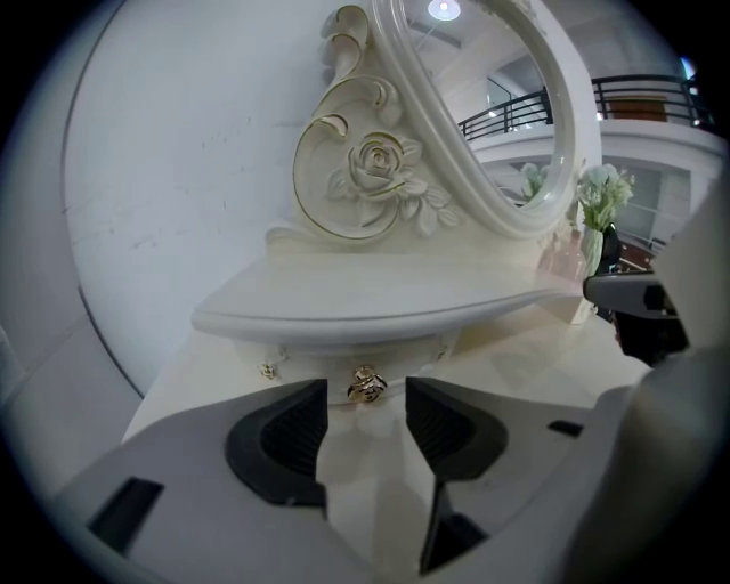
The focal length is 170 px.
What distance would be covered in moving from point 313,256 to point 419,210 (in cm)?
13.7

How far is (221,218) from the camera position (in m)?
0.175

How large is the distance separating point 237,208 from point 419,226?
232 mm

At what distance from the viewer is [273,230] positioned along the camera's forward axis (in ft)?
0.544

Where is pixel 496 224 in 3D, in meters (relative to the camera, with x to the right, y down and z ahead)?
(0.194, -0.101, 0.211)

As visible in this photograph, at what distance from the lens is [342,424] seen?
0.127 metres

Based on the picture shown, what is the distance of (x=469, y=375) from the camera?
16.3cm

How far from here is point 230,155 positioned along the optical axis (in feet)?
0.479

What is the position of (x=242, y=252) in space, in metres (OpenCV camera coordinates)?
(-0.167, -0.052, 0.197)

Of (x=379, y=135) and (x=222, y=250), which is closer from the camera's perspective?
(x=379, y=135)

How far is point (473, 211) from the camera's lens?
20.2 centimetres

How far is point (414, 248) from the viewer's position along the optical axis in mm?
214

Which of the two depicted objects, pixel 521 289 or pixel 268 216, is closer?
pixel 521 289

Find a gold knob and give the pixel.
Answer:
(366,388)

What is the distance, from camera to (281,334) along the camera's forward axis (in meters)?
0.071

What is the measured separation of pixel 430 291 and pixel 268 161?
0.232m

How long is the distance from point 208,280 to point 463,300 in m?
0.311
